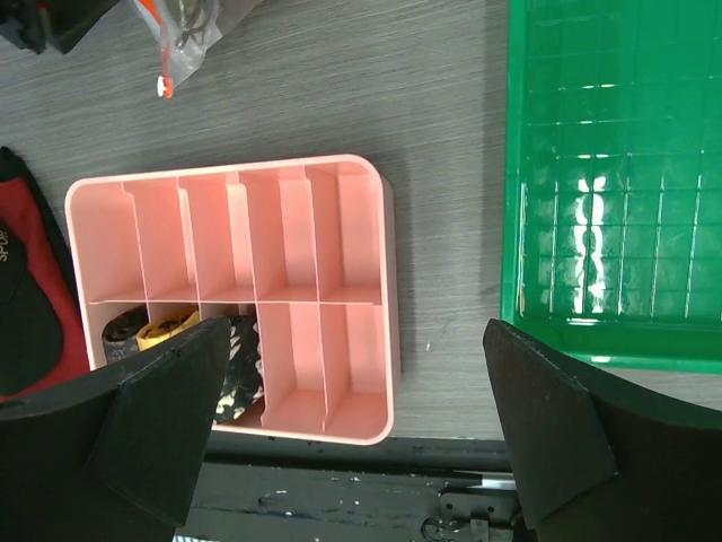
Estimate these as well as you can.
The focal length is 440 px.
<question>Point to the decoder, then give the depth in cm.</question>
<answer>Not in this picture</answer>
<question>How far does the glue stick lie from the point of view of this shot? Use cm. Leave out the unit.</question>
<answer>Not in view</answer>
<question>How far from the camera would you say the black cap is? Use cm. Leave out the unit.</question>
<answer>49.3</answer>
